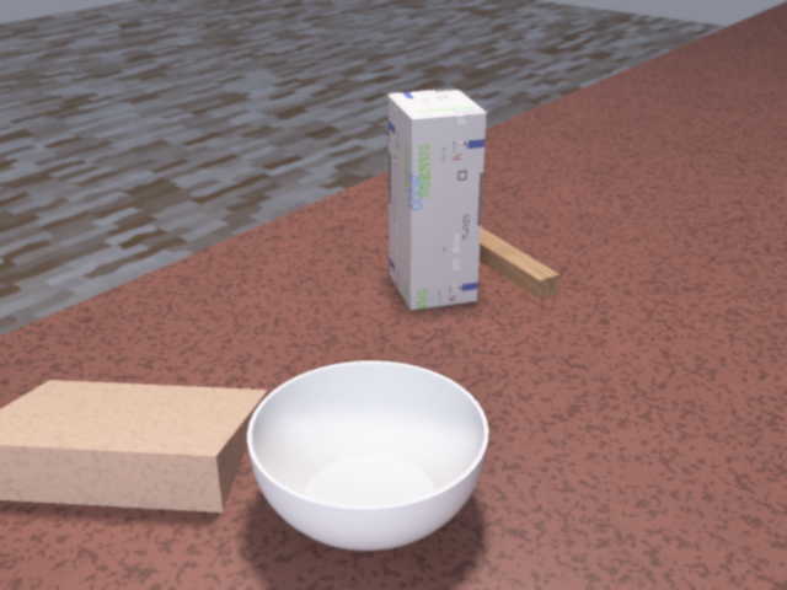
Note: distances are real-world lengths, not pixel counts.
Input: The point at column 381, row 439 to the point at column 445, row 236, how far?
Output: About 17 cm
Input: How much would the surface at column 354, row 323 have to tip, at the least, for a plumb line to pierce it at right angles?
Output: About 0 deg
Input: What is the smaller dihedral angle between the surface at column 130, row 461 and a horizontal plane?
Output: About 90 deg
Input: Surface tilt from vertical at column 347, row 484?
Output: About 90 deg
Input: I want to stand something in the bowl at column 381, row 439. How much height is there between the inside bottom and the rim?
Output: About 4 cm
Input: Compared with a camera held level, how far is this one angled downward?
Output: About 29 deg
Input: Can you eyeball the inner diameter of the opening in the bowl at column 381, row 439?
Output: About 10 cm
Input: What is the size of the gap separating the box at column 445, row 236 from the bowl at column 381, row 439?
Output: About 13 cm
